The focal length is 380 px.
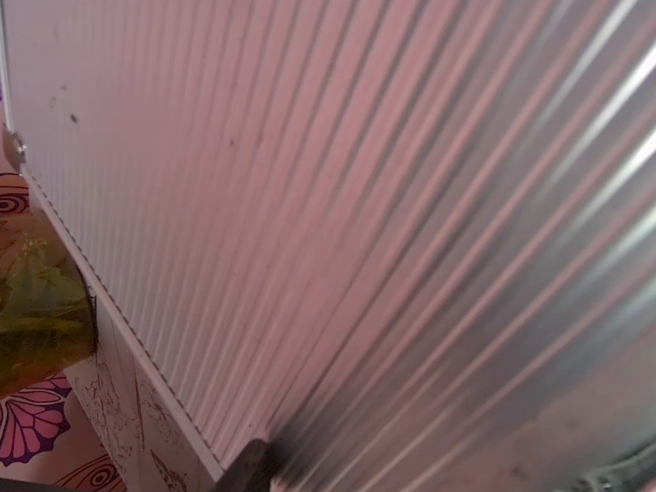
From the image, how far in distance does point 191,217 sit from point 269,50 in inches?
1.81

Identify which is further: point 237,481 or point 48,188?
point 48,188

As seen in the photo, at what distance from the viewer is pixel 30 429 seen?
1.823 feet

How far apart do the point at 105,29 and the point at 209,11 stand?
0.051 m

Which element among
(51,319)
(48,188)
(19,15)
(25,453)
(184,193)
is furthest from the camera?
(25,453)

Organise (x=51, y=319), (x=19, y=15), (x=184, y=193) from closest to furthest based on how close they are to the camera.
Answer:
1. (x=184, y=193)
2. (x=19, y=15)
3. (x=51, y=319)

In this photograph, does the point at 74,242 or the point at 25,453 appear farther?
the point at 25,453

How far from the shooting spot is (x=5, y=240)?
38.1 centimetres

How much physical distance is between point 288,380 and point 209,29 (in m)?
0.072

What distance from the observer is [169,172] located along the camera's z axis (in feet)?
0.336

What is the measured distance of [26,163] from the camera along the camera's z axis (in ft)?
0.648

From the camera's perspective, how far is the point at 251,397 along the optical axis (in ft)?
0.339

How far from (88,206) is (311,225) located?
0.112m

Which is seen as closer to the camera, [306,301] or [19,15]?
[306,301]

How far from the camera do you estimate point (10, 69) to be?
0.184 meters

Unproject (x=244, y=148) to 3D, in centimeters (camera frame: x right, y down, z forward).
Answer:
(-1.6, -1.9, 8.1)

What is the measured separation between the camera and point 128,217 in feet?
0.417

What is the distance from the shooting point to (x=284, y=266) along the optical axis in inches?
3.23

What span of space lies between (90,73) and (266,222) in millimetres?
83

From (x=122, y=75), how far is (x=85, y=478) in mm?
598

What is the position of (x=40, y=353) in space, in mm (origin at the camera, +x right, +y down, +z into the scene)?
(-249, 88, 372)

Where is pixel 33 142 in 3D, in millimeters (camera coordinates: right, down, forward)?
(-126, -42, 185)

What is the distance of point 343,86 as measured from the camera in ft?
0.202
